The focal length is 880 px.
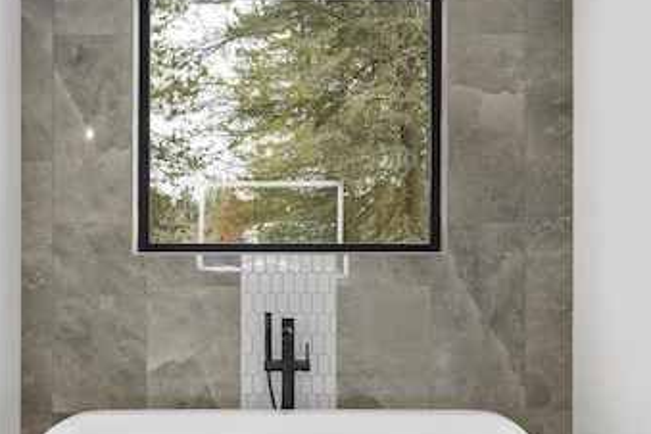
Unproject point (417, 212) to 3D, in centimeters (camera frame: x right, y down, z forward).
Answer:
(41, -2, 402)

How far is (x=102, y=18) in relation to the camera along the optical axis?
3858 mm

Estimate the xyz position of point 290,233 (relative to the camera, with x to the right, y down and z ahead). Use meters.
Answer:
(-0.16, 0.08, 3.98)

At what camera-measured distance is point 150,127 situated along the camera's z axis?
397 centimetres

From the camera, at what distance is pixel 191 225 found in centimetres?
396

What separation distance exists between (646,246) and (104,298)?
7.17ft

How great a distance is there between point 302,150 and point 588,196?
4.09ft

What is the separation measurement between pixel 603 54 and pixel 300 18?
1.33 m

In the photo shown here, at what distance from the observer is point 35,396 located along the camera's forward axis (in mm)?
3755

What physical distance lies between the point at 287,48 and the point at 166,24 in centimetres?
55

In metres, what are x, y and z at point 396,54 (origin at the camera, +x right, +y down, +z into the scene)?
(0.32, -0.73, 4.06)

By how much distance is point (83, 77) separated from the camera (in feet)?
12.6

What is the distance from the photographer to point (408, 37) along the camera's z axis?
4.06 metres

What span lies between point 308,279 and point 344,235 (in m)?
0.32

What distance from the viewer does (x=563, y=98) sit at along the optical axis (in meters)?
3.90

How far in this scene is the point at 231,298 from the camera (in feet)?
12.5

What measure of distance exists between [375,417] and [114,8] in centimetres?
207

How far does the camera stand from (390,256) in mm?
3834
